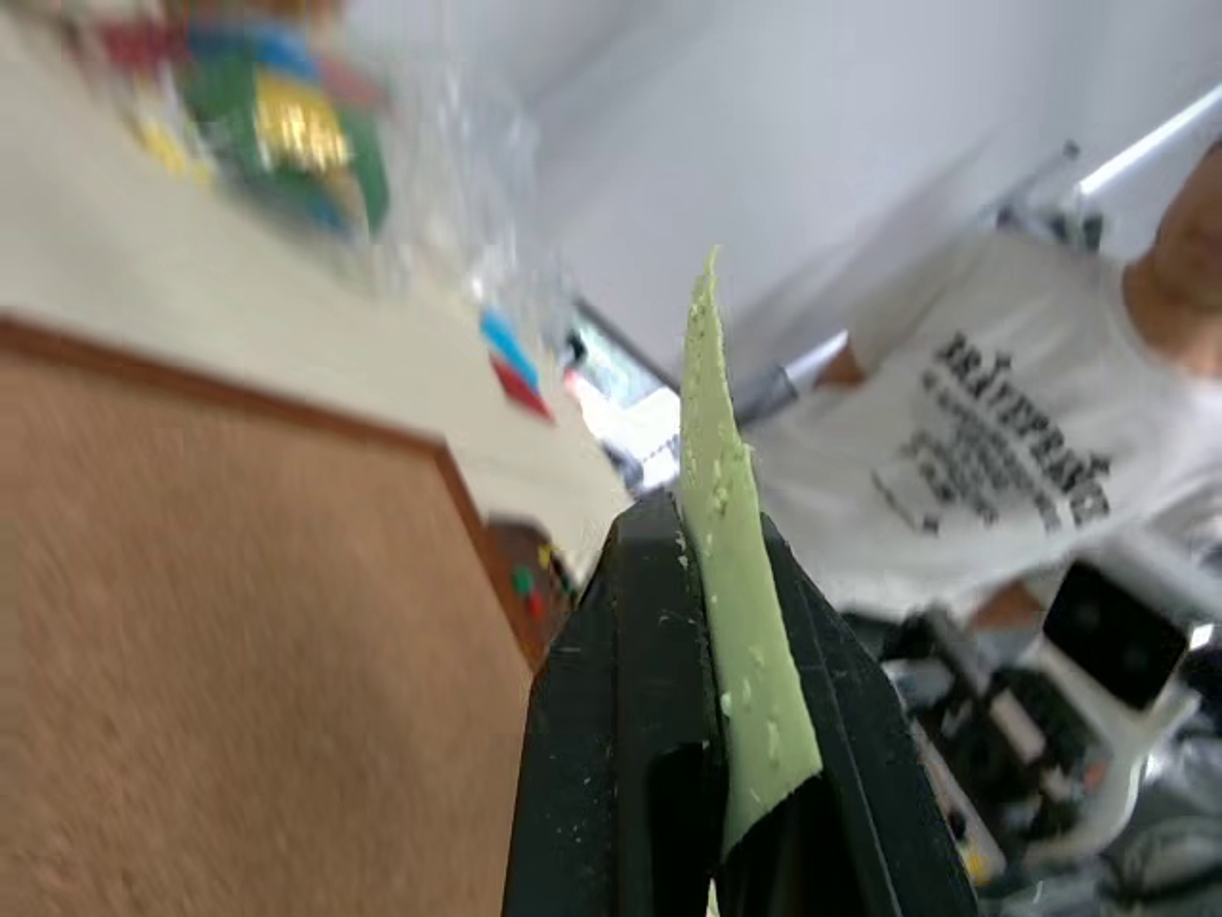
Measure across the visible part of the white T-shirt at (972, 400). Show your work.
Real size ≈ 37.8 cm
Opposite edges: (912, 271), (1048, 564)
Apparent size = √((1048 − 912)² + (564 − 271)²) = 323 px
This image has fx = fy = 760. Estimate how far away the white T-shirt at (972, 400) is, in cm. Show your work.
Depth = focal length × real size ÷ apparent size = 760 × 37.8 ÷ 323 = 88.9 cm
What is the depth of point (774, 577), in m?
0.07
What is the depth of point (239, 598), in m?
0.24
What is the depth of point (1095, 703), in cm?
23.1
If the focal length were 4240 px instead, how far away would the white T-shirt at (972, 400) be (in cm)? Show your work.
Depth = focal length × real size ÷ apparent size = 4240 × 37.8 ÷ 323 = 496.2 cm
